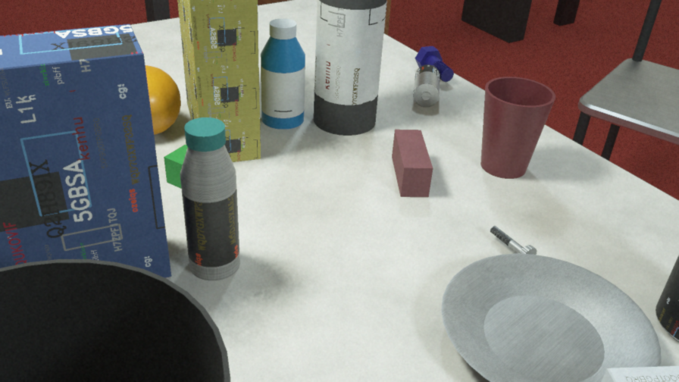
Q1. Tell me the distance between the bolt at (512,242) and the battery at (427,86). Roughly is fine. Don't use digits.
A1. Twelve inches

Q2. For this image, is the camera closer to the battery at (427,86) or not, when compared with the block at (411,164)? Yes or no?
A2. No

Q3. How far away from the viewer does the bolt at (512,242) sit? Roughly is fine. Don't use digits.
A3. Twenty-three inches

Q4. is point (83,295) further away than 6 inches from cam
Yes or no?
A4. Yes

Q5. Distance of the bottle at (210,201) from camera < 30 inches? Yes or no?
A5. Yes

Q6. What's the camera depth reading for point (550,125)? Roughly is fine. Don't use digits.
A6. One hundred inches

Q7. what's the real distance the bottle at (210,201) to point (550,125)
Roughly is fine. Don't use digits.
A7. Eighty-nine inches

